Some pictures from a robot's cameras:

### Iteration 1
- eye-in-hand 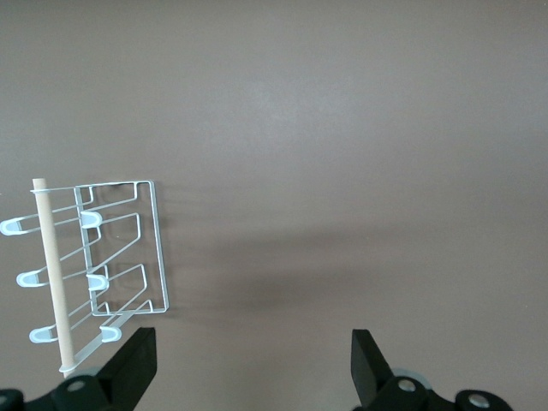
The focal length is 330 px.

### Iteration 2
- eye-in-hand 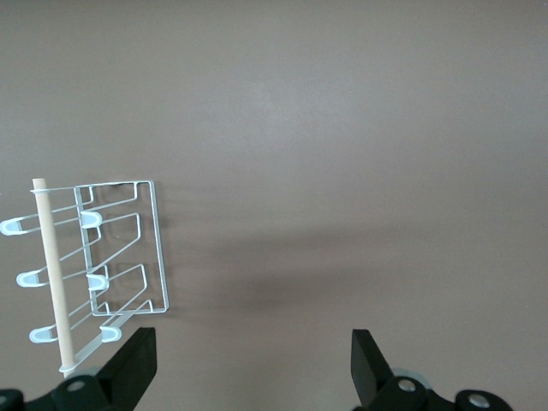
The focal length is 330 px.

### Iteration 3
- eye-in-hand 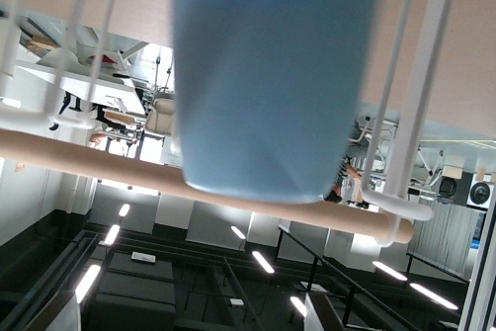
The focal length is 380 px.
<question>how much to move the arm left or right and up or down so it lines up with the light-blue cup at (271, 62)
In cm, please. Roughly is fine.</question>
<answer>3 cm right and 10 cm up, roughly.</answer>
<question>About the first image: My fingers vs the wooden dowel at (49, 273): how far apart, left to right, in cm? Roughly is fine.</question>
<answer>That's 26 cm left.</answer>
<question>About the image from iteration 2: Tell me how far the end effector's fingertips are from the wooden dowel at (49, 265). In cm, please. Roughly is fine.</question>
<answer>My estimate: 34 cm.</answer>
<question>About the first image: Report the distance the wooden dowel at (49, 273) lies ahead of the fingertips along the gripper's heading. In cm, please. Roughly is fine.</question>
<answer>I'd say 23 cm.</answer>
